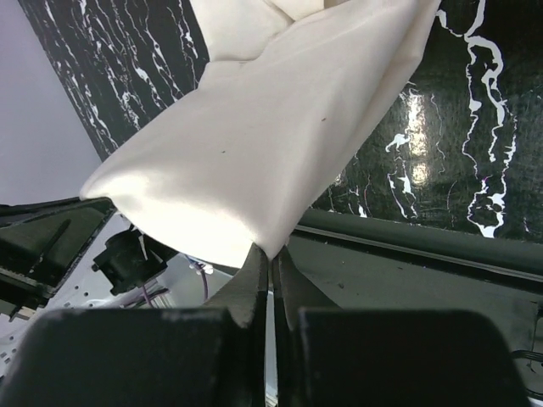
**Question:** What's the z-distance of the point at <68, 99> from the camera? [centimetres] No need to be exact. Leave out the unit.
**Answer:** 68

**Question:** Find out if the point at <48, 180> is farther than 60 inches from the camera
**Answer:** nope

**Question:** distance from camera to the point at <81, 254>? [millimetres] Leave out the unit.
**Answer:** 260

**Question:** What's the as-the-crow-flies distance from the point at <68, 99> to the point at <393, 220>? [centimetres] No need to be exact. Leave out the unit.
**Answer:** 70

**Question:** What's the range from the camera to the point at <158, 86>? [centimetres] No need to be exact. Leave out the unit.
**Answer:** 44

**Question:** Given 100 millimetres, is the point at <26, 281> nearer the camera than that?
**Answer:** nope

